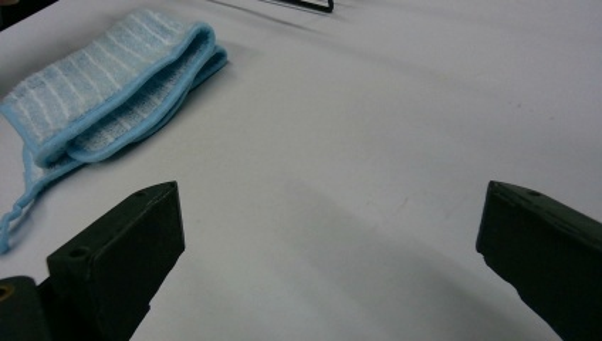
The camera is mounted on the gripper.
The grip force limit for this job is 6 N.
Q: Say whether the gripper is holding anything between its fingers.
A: No, nothing is held
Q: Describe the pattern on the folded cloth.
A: pale stripes on blue
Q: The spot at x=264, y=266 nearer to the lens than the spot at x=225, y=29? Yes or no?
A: yes
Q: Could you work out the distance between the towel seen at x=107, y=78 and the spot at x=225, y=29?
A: ~11.3 centimetres
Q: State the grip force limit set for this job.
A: The grip force limit is 6 N.
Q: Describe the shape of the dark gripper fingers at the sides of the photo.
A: They are blocky and angular, with flat faces.
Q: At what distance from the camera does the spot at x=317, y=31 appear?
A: ~24.7 centimetres
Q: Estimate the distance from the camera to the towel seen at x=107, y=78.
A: ~24.1 centimetres
